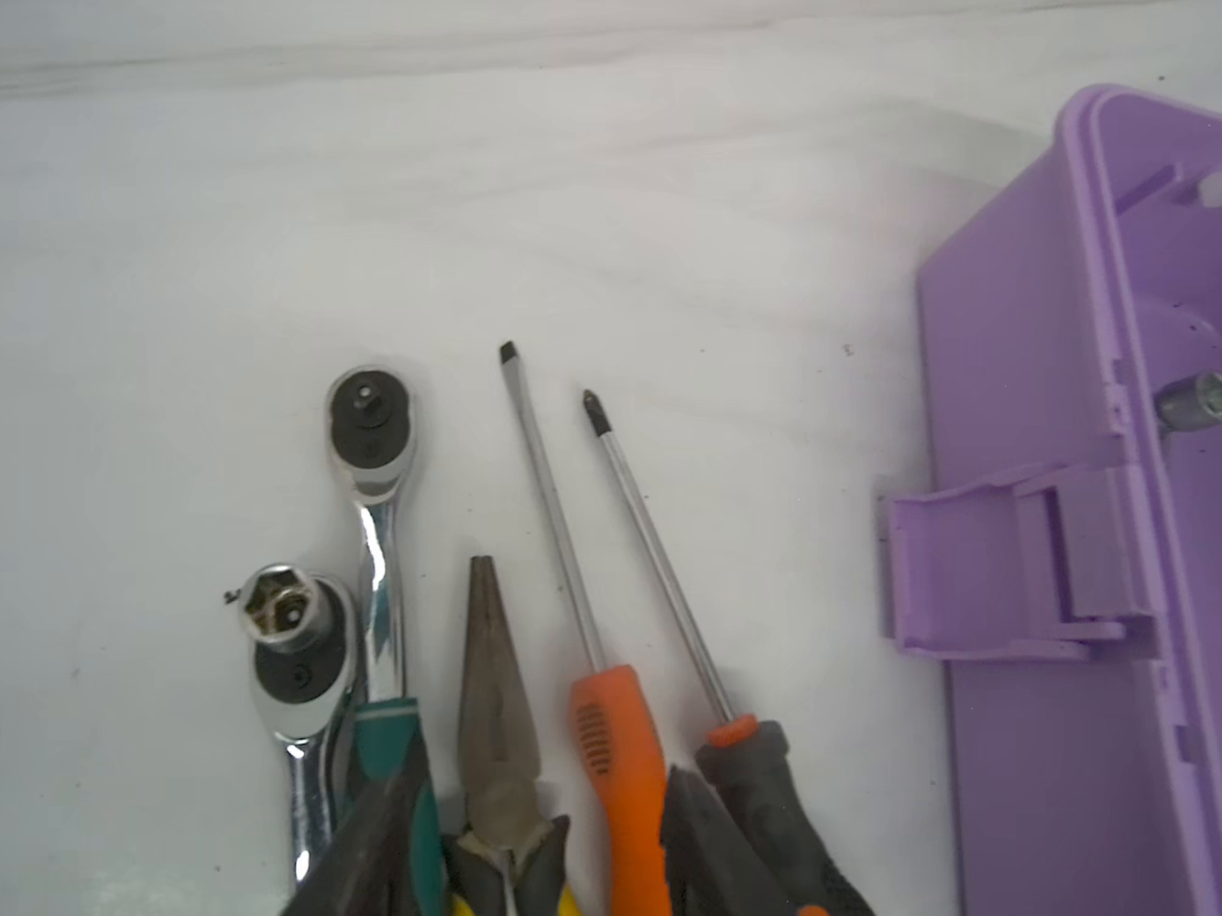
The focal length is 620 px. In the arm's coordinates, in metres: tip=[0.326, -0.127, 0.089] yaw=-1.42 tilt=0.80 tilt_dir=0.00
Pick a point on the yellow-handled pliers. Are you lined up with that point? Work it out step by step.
Yellow-handled pliers: at (513, 836)
Where the gripper would land if lowered vertically: (489, 762)
Error right in the picture ≈ 0.007 m
Error up in the picture ≈ -0.016 m
Picture right, in the arm's axes = (cos(yaw), sin(yaw)) = (cos(-1.42), sin(-1.42)) = (0.150, -0.989)
Picture up, in the arm's axes = (-sin(yaw), cos(yaw)) = (0.989, 0.150)
Move = error right × picture right + error up × picture up = 0.007 × (0.150, -0.989) + (-0.016) × (0.989, 0.150) = (-0.015, -0.009) m
New position = tip + move = (0.326, -0.127) + (-0.015, -0.009) = (0.311, -0.136) m
Length of the move = √((-0.015)² + (-0.009)²) = 0.017 m
Lined up (within 0.02 m)? 0.017 < 0.02, so yes
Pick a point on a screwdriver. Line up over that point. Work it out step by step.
Screwdriver: at (745, 768)
Where the gripper would land if lowered vertically: (489, 762)
Error right in the picture ≈ 0.066 m
Error up in the picture ≈ -0.002 m
Picture right, in the arm's axes = (cos(yaw), sin(yaw)) = (cos(-1.42), sin(-1.42)) = (0.150, -0.989)
Picture up, in the arm's axes = (-sin(yaw), cos(yaw)) = (0.989, 0.150)
Move = error right × picture right + error up × picture up = 0.066 × (0.150, -0.989) + (-0.002) × (0.989, 0.150) = (0.008, -0.066) m
New position = tip + move = (0.326, -0.127) + (0.008, -0.066) = (0.334, -0.193) m
Length of the move = √(0.008² + (-0.066)²) = 0.066 m
Already lined up (within 0.02 m)? 0.066 ≥ 0.02, so no
